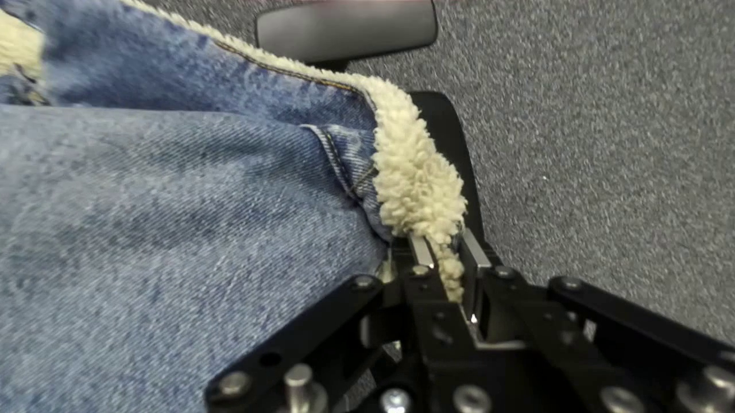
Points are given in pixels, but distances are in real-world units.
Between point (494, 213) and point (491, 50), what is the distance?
20.73 inches

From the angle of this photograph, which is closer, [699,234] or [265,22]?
[265,22]

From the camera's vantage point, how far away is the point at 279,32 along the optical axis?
1.741ft

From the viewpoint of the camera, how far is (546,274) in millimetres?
1292

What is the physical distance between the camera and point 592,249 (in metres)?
1.31

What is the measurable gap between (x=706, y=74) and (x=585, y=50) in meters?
0.44

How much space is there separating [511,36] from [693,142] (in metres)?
0.73

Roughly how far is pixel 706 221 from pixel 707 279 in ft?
0.66

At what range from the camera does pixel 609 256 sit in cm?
131.3

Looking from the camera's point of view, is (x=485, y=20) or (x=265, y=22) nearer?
(x=265, y=22)

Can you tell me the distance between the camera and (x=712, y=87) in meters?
1.34

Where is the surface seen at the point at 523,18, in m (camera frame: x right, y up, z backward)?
(0.523, 0.609, -1.270)

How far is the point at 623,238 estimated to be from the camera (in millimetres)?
1316

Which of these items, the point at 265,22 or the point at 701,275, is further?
the point at 701,275

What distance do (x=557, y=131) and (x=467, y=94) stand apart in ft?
1.07

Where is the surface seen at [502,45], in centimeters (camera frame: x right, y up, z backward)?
(45.3, 51.8, -126.5)

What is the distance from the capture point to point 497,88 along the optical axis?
126.6 centimetres

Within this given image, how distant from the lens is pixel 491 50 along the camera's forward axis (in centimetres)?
126.2

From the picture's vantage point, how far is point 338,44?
531 millimetres

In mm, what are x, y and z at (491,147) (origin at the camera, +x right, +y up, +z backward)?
(420, 191, -1267)

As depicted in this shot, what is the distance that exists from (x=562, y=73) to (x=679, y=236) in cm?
68.5
